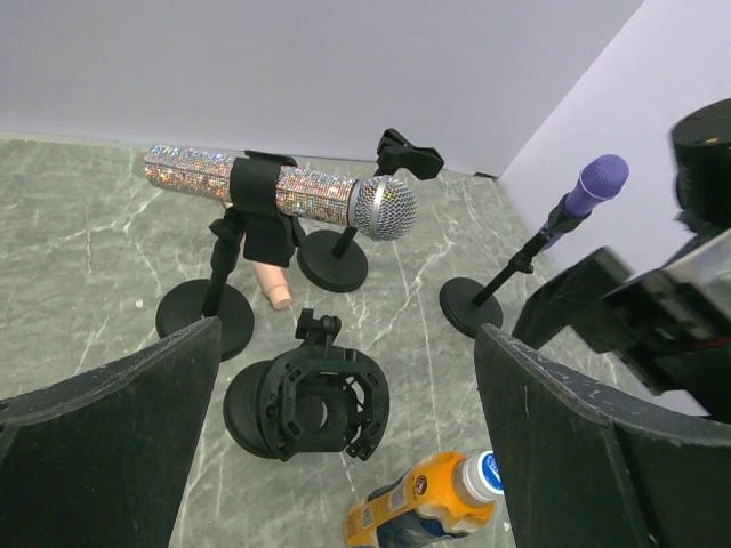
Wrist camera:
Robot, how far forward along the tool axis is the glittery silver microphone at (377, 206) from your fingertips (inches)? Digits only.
6.5
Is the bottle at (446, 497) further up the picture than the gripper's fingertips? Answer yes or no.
no
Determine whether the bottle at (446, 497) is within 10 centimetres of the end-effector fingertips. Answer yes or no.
no
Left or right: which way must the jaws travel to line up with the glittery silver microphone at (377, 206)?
right
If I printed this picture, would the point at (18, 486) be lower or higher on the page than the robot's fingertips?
lower
